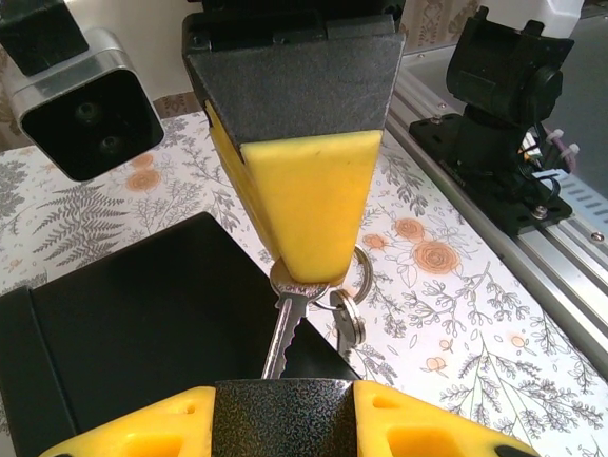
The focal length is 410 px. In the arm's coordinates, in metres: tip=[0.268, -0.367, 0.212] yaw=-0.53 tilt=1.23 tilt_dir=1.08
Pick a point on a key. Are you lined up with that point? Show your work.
Key: at (349, 322)
Where the gripper would land if lowered straight down: (282, 404)
Gap right in the picture ≈ 0.019 m
Gap up in the picture ≈ 0.025 m
Picture right, in the arm's axes = (cos(yaw), sin(yaw)) = (cos(-0.53), sin(-0.53)) = (0.863, -0.506)
Picture up, in the arm's axes = (-sin(yaw), cos(yaw)) = (0.506, 0.863)
Move = gap right × picture right + gap up × picture up = 0.019 × (0.863, -0.506) + 0.025 × (0.506, 0.863) = (0.029, 0.012) m
Target = tip + move = (0.268, -0.367) + (0.029, 0.012) = (0.297, -0.355) m
Length of the move = √(0.029² + 0.012²) = 0.031 m
Lined up (within 0.02 m)? 0.031 ≥ 0.02, so no
